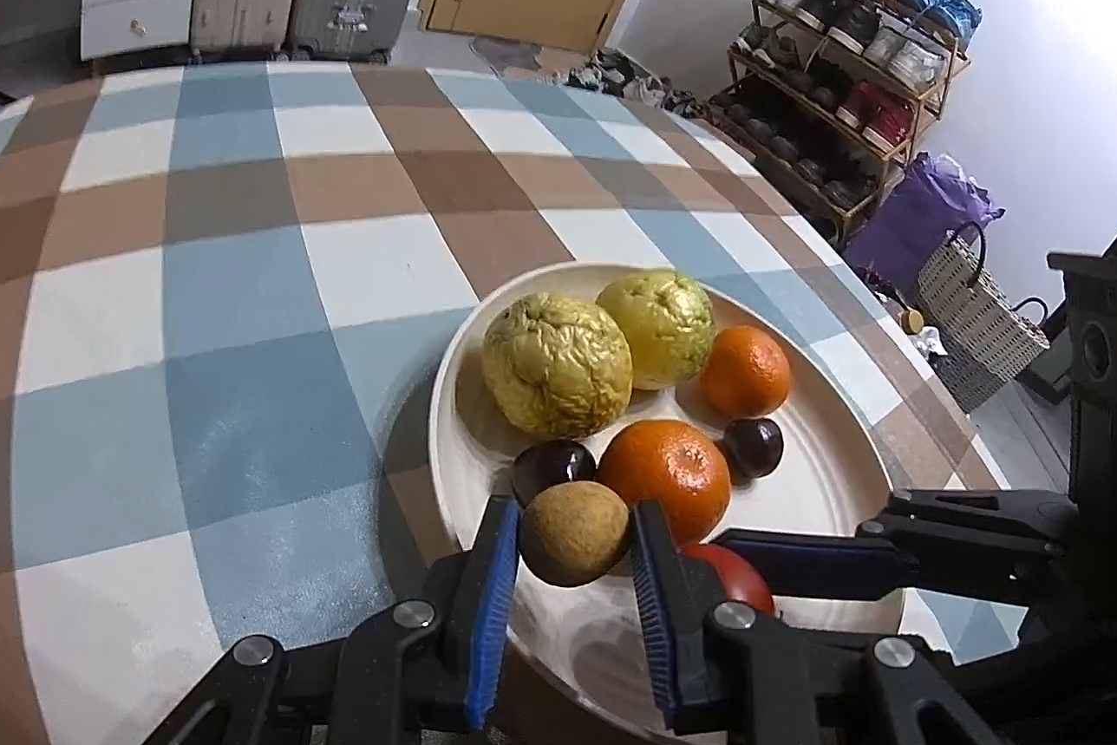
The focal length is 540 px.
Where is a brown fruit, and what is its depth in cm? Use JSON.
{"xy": [576, 532], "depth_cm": 11.2}
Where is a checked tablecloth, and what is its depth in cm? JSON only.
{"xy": [155, 352], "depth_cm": 14.5}
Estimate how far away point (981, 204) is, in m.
1.043
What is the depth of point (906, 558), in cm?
12.2
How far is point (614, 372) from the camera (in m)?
0.162
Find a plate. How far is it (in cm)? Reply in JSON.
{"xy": [832, 491], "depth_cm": 22.3}
